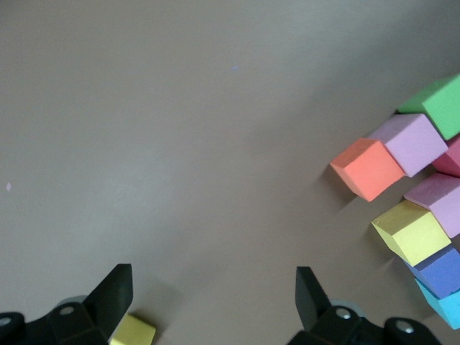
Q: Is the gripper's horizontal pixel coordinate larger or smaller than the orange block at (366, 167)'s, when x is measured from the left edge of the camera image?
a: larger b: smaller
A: b
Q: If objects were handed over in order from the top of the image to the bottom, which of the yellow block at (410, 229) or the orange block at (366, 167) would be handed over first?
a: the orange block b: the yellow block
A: a
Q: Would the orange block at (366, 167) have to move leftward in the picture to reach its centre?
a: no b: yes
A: b
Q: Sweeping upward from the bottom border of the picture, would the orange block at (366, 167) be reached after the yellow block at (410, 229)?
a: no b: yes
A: b
